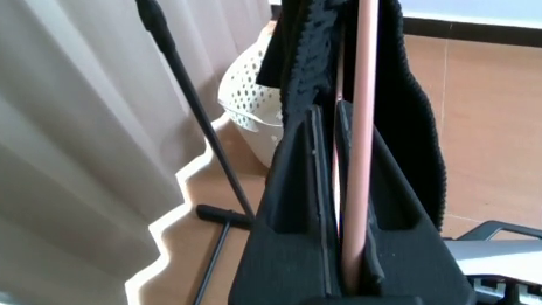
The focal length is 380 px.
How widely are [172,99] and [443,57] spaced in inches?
44.38

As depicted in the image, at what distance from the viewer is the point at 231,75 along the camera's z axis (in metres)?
1.21

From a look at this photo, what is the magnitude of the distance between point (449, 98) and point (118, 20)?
117.8 centimetres

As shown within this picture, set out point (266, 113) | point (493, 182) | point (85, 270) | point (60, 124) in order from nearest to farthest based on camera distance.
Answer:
point (60, 124) → point (85, 270) → point (493, 182) → point (266, 113)

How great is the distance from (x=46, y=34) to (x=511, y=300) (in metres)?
1.11

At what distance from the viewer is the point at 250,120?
41.63 inches

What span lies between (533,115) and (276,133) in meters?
0.97

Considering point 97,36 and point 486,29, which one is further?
point 486,29

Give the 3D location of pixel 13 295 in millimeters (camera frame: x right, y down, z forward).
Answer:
(-473, 262, 746)

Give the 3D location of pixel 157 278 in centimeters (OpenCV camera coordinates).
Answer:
(-34.6, 38.7, 121.2)

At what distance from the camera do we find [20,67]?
0.71m

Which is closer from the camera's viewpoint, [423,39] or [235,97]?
[235,97]

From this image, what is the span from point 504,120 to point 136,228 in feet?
4.23

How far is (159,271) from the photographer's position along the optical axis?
122.1 centimetres

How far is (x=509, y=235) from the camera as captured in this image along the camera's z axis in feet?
2.95

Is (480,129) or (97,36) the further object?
(480,129)

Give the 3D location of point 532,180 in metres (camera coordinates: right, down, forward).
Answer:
(0.855, 0.093, 1.172)

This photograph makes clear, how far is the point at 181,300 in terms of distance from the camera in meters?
1.16

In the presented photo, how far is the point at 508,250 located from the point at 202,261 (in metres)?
0.85

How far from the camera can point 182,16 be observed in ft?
3.63

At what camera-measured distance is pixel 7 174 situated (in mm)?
703

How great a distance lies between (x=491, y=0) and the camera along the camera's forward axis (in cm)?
137.0

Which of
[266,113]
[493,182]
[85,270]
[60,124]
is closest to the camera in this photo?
[60,124]
